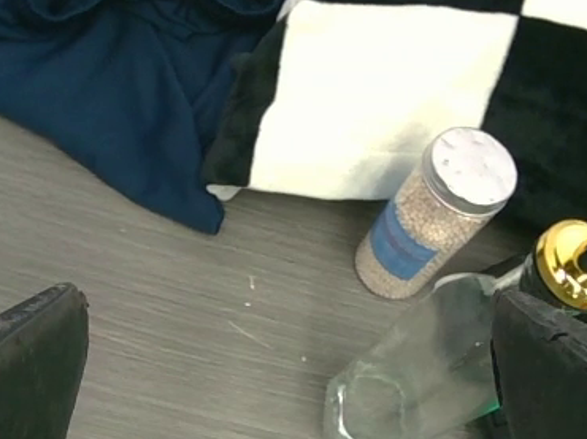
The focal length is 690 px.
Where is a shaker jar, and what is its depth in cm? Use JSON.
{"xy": [451, 197], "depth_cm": 40.7}
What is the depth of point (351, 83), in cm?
46.1
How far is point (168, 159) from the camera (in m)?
0.52
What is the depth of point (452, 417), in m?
0.36
